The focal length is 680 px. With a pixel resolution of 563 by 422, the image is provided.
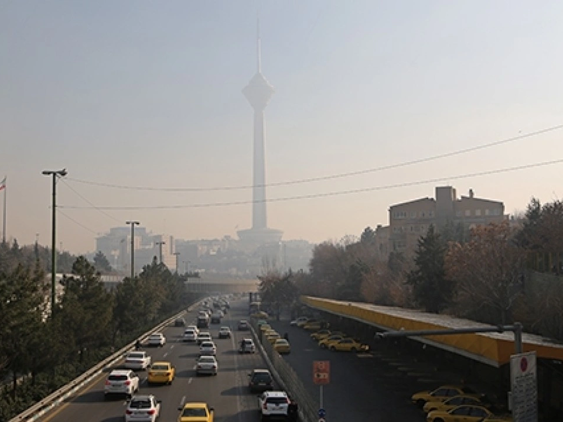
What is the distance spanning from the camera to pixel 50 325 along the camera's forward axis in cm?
3223

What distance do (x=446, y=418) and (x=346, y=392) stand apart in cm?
949

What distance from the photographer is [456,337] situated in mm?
28206

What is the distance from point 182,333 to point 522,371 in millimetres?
62771

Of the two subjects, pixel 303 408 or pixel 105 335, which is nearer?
pixel 303 408

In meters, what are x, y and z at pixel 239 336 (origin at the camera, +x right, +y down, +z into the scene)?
(-4.52, 13.66, 73.68)

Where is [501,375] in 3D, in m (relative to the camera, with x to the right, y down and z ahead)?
(11.06, 8.28, 34.75)

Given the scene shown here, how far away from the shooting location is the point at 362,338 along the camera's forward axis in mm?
69121

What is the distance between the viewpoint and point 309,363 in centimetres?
5011

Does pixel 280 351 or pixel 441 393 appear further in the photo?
pixel 280 351

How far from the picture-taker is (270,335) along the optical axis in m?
64.6

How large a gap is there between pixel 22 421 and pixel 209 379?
16455 millimetres

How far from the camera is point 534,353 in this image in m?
18.6

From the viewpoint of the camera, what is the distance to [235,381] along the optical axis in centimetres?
3808

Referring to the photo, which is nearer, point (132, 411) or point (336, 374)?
point (132, 411)

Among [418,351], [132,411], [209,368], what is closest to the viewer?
[132,411]

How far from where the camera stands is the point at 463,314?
52259mm

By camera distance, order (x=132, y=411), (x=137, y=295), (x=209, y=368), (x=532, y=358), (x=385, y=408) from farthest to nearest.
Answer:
(x=137, y=295) > (x=209, y=368) > (x=385, y=408) > (x=132, y=411) > (x=532, y=358)

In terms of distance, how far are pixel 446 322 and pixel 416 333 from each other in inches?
753

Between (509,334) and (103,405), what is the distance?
1848 cm

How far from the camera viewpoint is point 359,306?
52.5 metres

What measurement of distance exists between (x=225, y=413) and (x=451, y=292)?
122 feet

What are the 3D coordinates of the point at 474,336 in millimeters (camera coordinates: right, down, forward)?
(7355, 4800, 26291)
